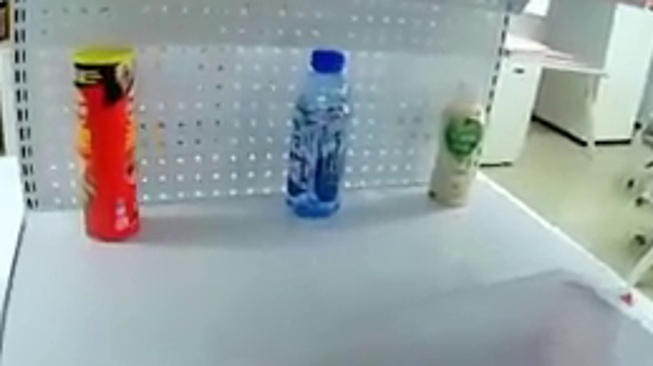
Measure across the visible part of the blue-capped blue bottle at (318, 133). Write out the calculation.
Physical size ≈ 21.0 cm
Edge pixels: (310, 216), (328, 48)
Size in pixels = √((328 − 310)² + (216 − 48)²) = 169 px
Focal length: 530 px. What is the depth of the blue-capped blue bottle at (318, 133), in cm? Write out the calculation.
Depth = focal length × physical size / size in pixels = 530 × 21.0 / 169 = 65.9 cm
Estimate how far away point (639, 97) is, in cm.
442.4
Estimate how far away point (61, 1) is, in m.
0.52
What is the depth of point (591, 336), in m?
0.48
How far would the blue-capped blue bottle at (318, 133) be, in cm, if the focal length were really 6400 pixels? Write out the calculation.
Depth = focal length × physical size / size in pixels = 6400 × 21.0 / 169 = 795.3 cm
